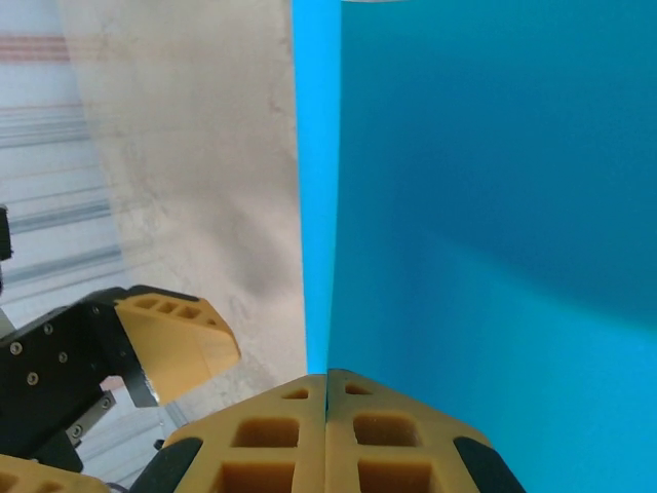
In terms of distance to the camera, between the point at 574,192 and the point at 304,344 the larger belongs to the point at 304,344.
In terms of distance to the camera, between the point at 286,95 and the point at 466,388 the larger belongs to the point at 286,95.
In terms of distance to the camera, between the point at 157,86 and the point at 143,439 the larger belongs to the point at 143,439.
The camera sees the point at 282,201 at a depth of 7 inches.
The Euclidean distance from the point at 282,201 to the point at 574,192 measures 5 inches.
